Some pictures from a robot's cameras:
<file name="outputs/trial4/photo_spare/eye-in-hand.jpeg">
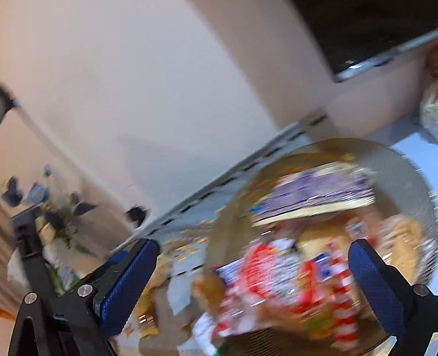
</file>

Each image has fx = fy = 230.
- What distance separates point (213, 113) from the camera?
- Looks like 36.1 centimeters.
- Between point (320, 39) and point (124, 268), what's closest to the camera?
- That's point (124, 268).
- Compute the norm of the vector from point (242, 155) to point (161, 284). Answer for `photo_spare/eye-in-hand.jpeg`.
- ~29.2 centimeters
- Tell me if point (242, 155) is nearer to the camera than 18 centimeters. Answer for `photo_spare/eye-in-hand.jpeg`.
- no
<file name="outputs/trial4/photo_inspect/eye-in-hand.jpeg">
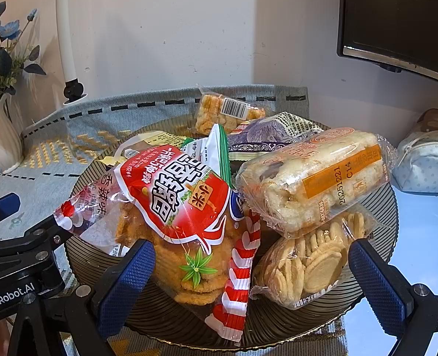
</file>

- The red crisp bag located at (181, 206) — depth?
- Looks like 10.9 centimeters.
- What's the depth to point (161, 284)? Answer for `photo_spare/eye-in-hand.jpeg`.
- Somewhere near 40.4 centimeters.
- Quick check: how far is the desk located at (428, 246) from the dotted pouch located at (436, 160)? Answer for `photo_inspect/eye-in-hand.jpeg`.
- It comes to 11.2 centimeters.
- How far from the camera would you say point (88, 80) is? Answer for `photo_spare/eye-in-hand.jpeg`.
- I'd estimate 33.4 centimeters.
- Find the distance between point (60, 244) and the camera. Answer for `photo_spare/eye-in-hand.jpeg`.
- Roughly 44.6 centimeters.
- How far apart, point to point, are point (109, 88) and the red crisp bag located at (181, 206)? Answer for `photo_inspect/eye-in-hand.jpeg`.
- The distance is about 34.6 centimeters.
